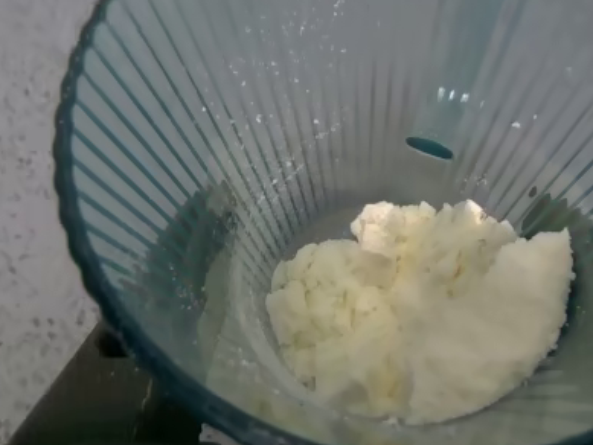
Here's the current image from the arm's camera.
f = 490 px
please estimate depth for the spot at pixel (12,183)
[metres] Maybe 0.24 metres.
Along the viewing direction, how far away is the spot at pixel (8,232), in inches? Approximately 9 inches.
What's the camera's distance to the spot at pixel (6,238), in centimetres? Roughly 22 centimetres.
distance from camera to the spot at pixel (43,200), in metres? Approximately 0.23 metres.
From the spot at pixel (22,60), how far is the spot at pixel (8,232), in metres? About 0.11 metres apart.
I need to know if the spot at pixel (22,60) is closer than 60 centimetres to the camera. yes
